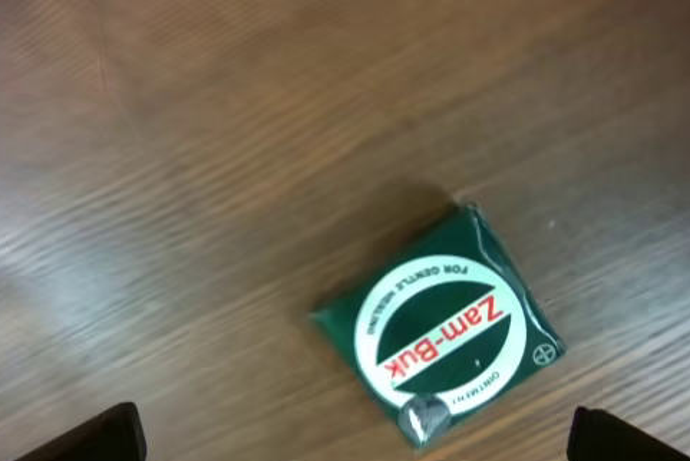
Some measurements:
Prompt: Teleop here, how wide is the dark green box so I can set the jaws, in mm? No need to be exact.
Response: Looks like 63 mm.

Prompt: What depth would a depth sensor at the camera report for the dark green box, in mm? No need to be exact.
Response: The dark green box sits about 154 mm away.

